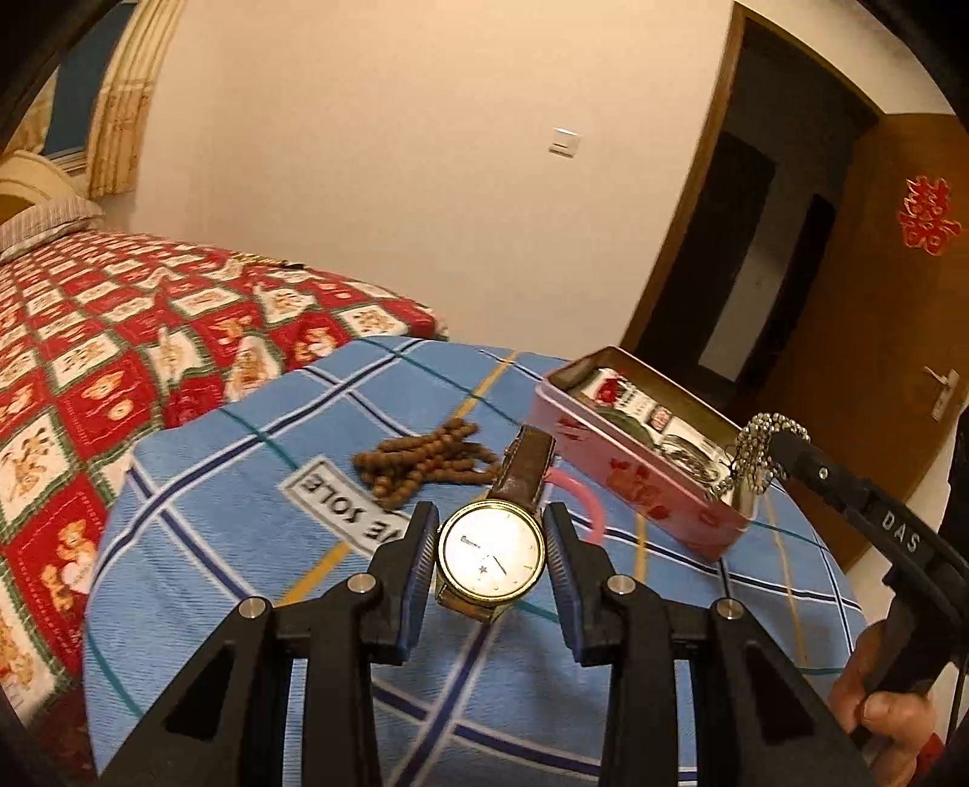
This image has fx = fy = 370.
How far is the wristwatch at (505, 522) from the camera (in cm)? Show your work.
Actual size ≈ 2.9 cm
Endpoints: (448, 518), (540, 526)
Size in pixels = √((540 - 448)² + (526 - 518)²) = 92 px
Depth = focal length · actual size / size in pixels = 370 · 2.9 / 92 = 11.7 cm
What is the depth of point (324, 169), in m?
1.148
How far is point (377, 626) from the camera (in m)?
0.068
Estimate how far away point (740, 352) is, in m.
2.634
